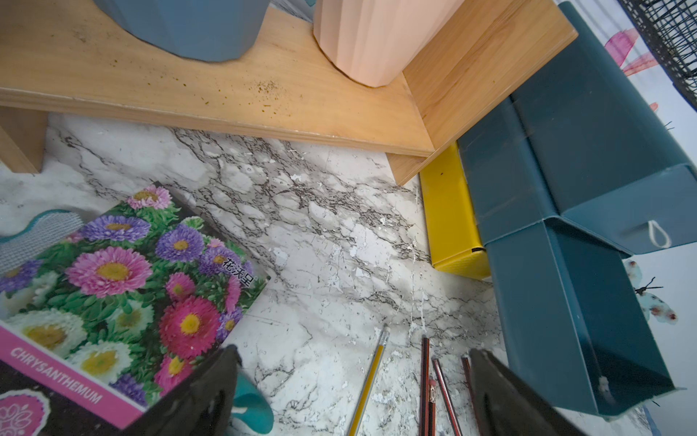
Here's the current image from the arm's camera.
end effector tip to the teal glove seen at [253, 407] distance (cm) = 11.7
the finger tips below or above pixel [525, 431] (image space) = above
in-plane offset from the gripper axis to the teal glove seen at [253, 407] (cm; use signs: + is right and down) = [-6.7, 9.1]
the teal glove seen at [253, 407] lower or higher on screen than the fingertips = lower
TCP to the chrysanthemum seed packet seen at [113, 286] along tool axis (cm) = 5.5
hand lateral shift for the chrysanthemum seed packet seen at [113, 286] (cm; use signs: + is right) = -14.6
